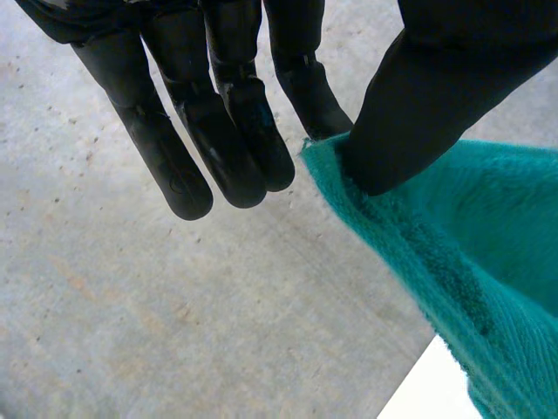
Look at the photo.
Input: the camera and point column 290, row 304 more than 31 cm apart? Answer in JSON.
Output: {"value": true}
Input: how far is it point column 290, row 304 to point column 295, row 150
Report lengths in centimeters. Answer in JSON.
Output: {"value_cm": 33.1}
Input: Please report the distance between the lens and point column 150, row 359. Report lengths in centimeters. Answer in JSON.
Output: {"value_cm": 62.8}
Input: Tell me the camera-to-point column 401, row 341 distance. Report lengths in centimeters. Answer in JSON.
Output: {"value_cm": 69.8}
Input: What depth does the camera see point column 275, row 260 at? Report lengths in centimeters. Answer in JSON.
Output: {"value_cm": 70.3}
